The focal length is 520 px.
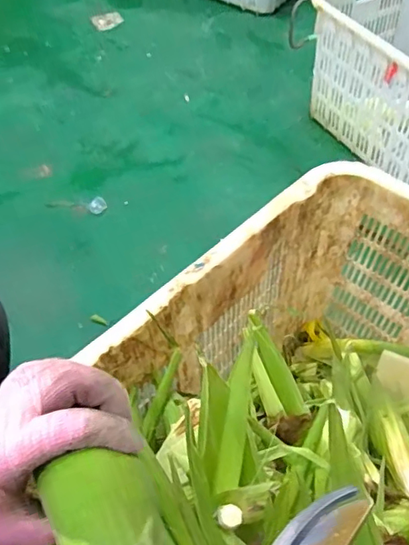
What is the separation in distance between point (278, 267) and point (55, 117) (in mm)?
990

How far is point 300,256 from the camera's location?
0.77 m

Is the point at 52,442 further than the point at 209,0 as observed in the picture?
No

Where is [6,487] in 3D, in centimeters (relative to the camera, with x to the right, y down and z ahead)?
(-10.9, 11.9, 27.5)

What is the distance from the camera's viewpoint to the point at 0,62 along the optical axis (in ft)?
5.44

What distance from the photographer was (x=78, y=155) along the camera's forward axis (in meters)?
1.39

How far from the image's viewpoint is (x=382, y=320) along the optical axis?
0.83 metres

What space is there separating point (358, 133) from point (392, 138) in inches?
4.29

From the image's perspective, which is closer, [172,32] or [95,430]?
[95,430]

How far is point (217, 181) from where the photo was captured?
129.5cm

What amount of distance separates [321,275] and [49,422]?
0.66 m

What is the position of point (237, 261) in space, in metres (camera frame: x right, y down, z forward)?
(0.042, -0.009, 0.640)

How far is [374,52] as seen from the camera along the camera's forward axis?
115.5 cm

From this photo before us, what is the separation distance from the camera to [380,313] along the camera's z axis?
2.704 ft

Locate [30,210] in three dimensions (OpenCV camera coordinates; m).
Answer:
(-0.392, -0.129, 1.235)

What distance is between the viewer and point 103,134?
56.02 inches

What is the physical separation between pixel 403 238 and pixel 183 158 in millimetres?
730

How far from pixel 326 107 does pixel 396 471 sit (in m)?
1.04

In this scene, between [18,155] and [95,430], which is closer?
[95,430]

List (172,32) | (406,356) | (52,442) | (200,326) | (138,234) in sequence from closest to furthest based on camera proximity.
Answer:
(52,442)
(200,326)
(406,356)
(138,234)
(172,32)

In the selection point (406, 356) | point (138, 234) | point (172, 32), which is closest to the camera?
point (406, 356)

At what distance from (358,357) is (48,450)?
69.5 cm

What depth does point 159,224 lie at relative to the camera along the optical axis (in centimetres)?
120.8
